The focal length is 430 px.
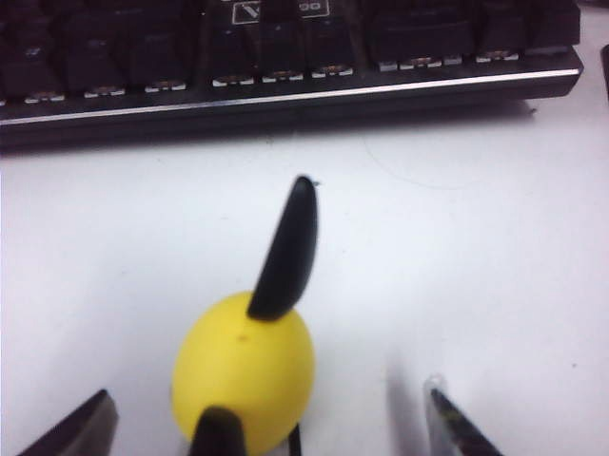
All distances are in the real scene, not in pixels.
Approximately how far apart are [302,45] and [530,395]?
139 mm

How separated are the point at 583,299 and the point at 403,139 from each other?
0.294 ft

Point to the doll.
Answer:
(243,379)

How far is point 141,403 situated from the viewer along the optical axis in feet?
0.402

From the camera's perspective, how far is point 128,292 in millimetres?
144

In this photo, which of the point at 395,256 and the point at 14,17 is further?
the point at 14,17

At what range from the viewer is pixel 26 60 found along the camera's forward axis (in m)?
0.162

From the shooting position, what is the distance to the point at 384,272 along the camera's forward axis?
0.477 ft

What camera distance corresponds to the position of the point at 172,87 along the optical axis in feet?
0.544

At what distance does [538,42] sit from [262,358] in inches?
5.92

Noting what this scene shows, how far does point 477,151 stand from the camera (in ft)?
0.586

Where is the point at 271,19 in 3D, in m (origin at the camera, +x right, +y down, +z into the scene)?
(-0.015, -0.082, 0.172)

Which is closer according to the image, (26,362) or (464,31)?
(26,362)

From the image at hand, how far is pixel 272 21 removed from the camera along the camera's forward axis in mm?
170

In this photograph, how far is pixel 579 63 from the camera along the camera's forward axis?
0.521ft

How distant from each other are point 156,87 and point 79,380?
4.17 inches

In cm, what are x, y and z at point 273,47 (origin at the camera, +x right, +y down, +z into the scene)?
(-1.4, -6.7, 16.2)

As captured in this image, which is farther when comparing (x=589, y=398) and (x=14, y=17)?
(x=14, y=17)

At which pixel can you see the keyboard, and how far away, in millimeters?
(285,56), 162 millimeters
